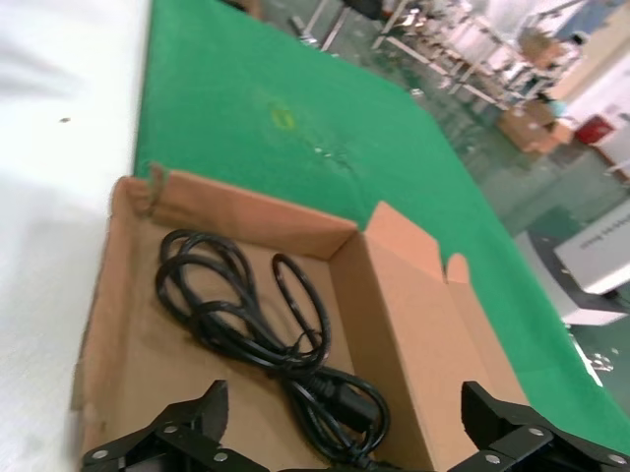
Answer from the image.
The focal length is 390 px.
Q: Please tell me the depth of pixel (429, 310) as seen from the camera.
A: 0.383 m.
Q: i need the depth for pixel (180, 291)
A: 0.260 m.
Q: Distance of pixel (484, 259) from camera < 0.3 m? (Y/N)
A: N.
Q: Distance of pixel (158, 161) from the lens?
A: 0.356 m.
